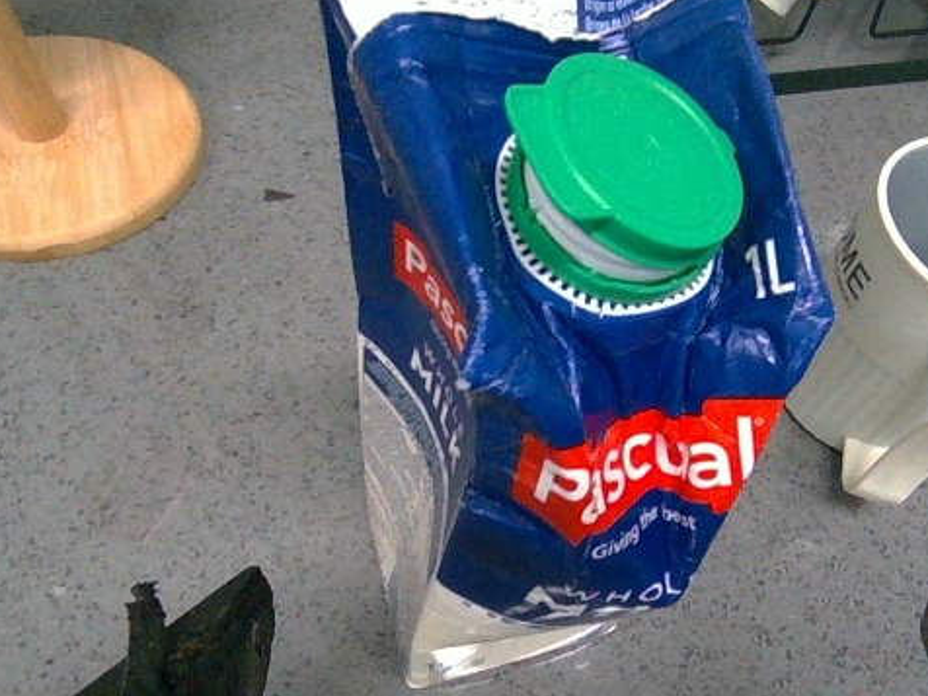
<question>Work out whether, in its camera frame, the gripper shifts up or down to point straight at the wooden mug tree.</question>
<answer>up</answer>
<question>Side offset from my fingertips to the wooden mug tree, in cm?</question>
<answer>left by 21.4</answer>
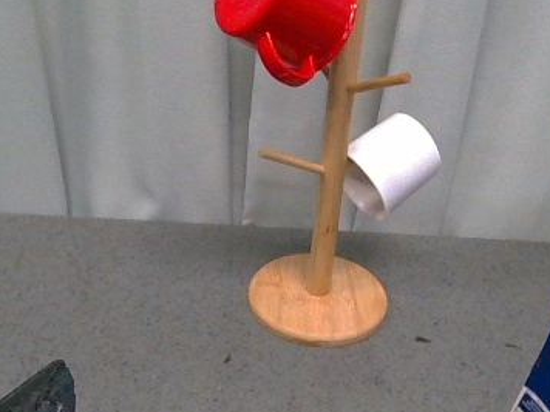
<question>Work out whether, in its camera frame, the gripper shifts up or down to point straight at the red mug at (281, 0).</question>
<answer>up</answer>
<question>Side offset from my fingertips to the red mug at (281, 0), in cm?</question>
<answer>left by 0.2</answer>
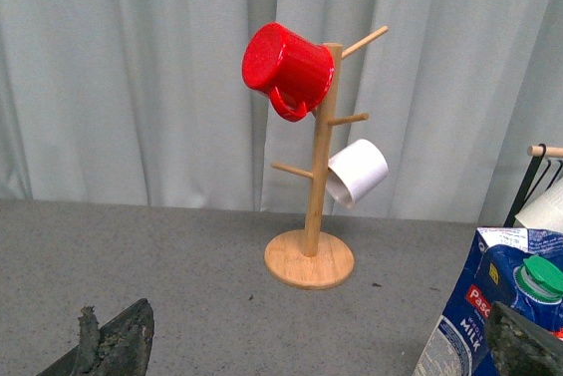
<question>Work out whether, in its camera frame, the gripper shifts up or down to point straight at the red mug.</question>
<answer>up</answer>
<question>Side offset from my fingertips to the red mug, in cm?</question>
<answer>left by 0.4</answer>
